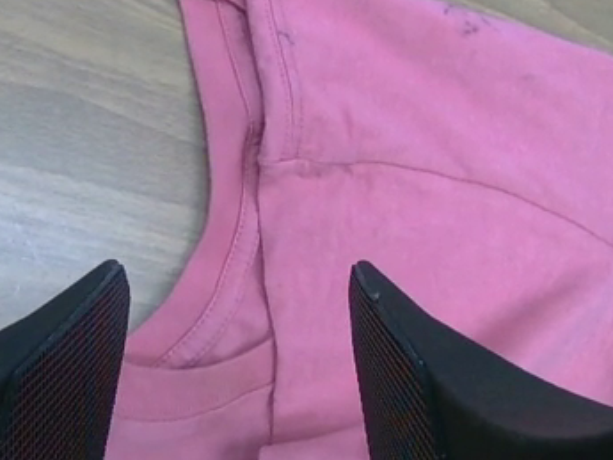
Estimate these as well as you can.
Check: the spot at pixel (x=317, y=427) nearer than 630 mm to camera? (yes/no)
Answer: yes
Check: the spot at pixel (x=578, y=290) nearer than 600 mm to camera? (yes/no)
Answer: yes
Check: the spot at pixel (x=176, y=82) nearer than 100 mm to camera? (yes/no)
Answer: no
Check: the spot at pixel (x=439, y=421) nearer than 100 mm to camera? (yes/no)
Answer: yes
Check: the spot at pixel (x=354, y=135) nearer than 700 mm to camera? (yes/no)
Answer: yes
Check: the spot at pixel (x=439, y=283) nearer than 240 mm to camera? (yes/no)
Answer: no
